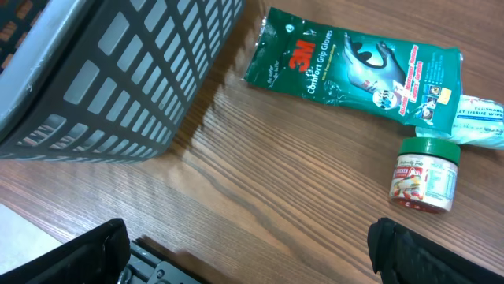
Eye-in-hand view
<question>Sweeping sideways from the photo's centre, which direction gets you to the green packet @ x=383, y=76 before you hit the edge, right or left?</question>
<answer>right</answer>
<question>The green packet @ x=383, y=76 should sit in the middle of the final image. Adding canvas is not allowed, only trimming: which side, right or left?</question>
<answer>left</answer>
